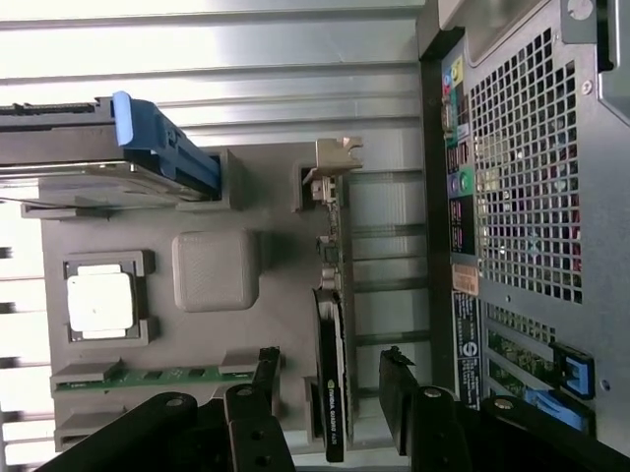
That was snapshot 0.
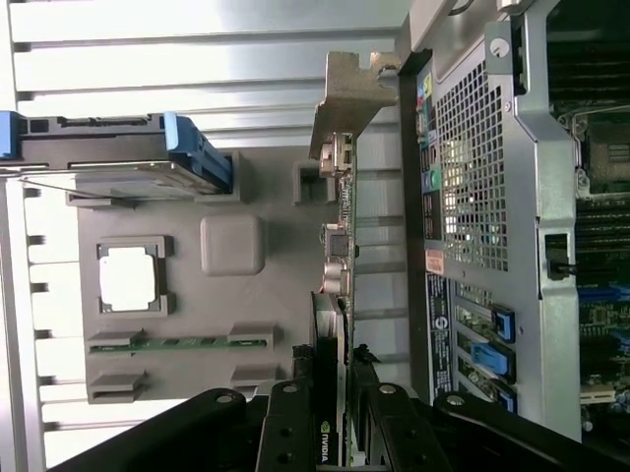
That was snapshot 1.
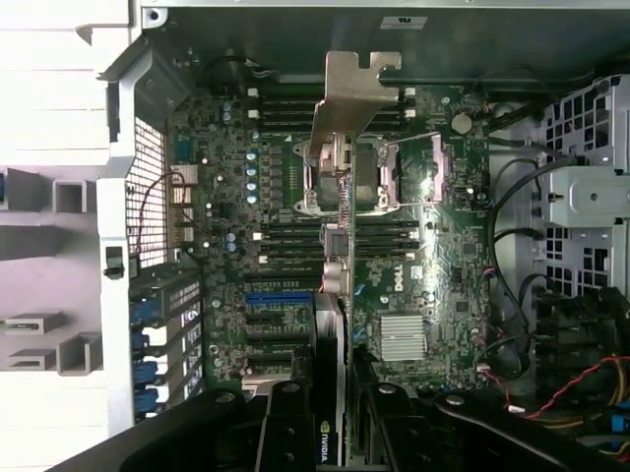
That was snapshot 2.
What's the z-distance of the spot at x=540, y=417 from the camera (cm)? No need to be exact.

Approximately 31 centimetres.

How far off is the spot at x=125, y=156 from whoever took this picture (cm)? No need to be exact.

Approximately 24 centimetres.

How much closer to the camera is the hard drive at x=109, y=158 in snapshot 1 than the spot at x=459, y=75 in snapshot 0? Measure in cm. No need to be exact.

7 centimetres.

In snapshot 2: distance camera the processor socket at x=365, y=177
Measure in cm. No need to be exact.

Approximately 38 centimetres.

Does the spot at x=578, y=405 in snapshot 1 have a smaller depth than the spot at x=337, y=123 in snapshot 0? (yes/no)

Yes.

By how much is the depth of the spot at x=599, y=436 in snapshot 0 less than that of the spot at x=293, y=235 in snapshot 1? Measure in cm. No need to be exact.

19 centimetres.

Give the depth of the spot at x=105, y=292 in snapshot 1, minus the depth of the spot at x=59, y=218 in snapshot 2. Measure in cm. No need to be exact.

-8 centimetres.

